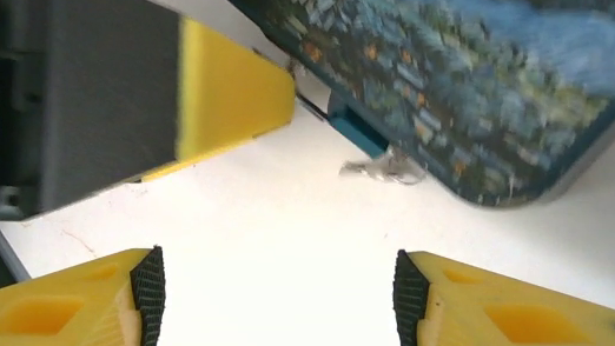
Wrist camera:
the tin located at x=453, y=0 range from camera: 0.115 metres.
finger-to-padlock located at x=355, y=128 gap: 0.083 metres.
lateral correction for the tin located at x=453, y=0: Right.
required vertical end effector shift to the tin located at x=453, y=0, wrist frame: 0.045 metres up.
